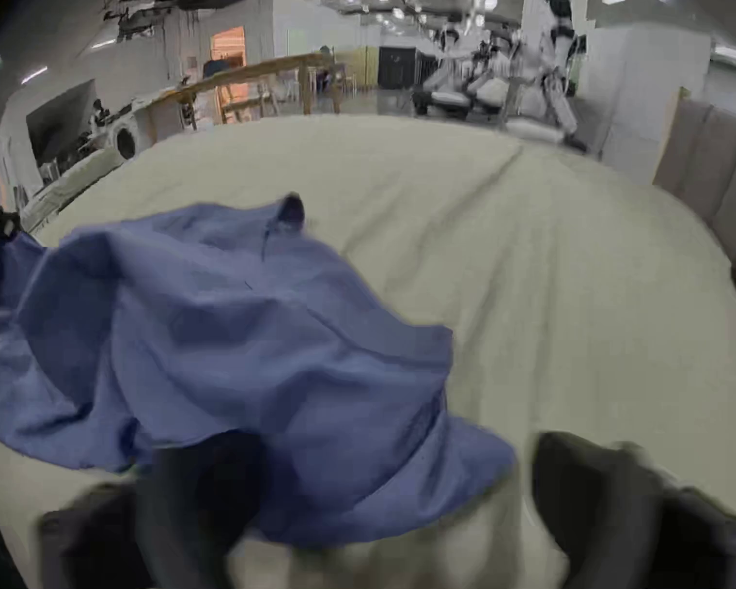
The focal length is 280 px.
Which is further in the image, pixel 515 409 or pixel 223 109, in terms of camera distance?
pixel 223 109

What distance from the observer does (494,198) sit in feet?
0.923

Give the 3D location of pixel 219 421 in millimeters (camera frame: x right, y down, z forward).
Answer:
(-102, 82, 155)

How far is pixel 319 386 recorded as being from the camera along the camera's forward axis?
0.160 m

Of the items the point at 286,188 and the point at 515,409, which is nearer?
the point at 515,409

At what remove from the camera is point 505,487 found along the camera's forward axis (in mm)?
114

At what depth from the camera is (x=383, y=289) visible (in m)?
0.178

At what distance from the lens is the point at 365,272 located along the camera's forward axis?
192 millimetres

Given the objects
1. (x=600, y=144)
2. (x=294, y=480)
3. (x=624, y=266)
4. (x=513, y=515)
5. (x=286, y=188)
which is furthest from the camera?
(x=600, y=144)

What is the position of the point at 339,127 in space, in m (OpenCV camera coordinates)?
(-0.077, -0.399, 0.585)

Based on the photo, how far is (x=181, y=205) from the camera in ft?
1.020

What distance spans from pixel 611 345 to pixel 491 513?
0.447ft

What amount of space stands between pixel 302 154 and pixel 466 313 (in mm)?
393

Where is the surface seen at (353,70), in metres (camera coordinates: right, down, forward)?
(-0.529, -5.659, 5.515)

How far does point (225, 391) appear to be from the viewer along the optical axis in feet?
0.518

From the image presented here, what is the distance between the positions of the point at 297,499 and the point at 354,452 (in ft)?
0.145

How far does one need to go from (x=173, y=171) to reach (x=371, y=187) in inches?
18.92

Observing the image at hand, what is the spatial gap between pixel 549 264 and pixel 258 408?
0.790 feet

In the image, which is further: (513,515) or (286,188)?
(286,188)

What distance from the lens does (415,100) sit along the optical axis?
9.287ft

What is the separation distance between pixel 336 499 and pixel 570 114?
8.232 feet

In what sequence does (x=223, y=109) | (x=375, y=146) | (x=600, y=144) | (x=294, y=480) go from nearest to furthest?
(x=294, y=480), (x=375, y=146), (x=600, y=144), (x=223, y=109)

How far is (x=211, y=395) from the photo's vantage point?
15.9 cm
